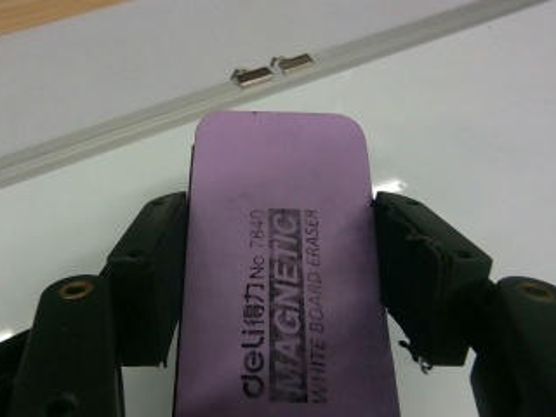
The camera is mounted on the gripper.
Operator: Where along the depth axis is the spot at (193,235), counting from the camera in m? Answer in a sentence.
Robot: The depth of the spot at (193,235) is 0.086 m.
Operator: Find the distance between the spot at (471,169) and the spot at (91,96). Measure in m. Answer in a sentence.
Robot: The segment joining the spot at (471,169) and the spot at (91,96) has a length of 0.203 m.
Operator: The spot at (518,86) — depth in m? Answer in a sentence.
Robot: The spot at (518,86) has a depth from the camera of 0.215 m.
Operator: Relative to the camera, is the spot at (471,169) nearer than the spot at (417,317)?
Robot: No
